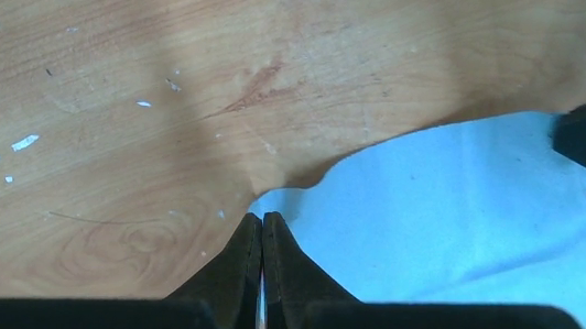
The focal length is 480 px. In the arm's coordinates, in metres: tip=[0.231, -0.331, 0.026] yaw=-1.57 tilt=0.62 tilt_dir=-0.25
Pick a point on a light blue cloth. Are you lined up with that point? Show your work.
Light blue cloth: pixel (455, 217)
Going straight down, the gripper lands at: (257, 201)
Error right in the picture ≈ 0.076 m
Error up in the picture ≈ -0.010 m
Picture right, in the arm's axes = (cos(yaw), sin(yaw)) = (cos(-1.57), sin(-1.57)) = (0.001, -1.000)
Picture up, in the arm's axes = (-sin(yaw), cos(yaw)) = (1.000, 0.001)
Move = error right × picture right + error up × picture up = 0.076 × (0.001, -1.000) + (-0.010) × (1.000, 0.001) = (-0.010, -0.076) m
Goal = tip + move = (0.231, -0.331) + (-0.010, -0.076) = (0.221, -0.407) m
Distance to move = √((-0.010)² + (-0.076)²) = 0.077 m
Lined up (within 0.02 m)? 0.077 ≥ 0.02, so no
